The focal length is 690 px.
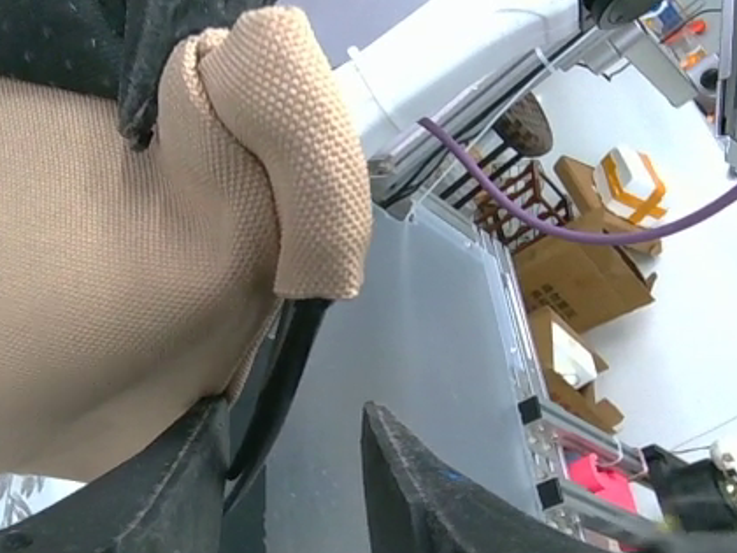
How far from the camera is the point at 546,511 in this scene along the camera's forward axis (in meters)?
0.76

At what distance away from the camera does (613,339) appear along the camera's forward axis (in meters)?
2.38

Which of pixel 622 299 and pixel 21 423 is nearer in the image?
pixel 21 423

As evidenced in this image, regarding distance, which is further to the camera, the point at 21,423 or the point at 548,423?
the point at 548,423

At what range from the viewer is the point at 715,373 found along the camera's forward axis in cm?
214.3

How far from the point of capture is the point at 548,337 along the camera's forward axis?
6.692 feet

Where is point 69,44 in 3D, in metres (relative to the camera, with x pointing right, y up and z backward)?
(-0.049, 0.038, -0.112)

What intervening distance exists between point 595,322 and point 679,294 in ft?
0.89

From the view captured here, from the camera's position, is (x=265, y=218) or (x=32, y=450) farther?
(x=32, y=450)

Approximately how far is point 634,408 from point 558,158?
104.8 cm

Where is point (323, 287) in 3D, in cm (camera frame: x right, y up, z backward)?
(-0.7, -0.2, -9.9)

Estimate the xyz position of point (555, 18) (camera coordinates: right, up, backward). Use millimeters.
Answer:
(111, 154, -438)

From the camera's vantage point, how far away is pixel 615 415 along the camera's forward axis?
7.073ft

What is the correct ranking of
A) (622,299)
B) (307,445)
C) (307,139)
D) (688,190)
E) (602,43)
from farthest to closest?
(688,190)
(622,299)
(602,43)
(307,445)
(307,139)

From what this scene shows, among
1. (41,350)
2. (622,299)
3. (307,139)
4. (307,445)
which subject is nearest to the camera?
(307,139)

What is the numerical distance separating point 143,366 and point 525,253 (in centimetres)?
241.1

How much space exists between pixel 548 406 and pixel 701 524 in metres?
0.28

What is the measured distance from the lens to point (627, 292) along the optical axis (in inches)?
90.06

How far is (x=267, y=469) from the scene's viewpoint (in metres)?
0.50

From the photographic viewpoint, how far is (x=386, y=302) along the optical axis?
29.88 inches

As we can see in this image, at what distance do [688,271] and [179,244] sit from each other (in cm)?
249.3

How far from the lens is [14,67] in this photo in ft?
0.38

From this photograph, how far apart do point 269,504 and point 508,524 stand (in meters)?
0.44
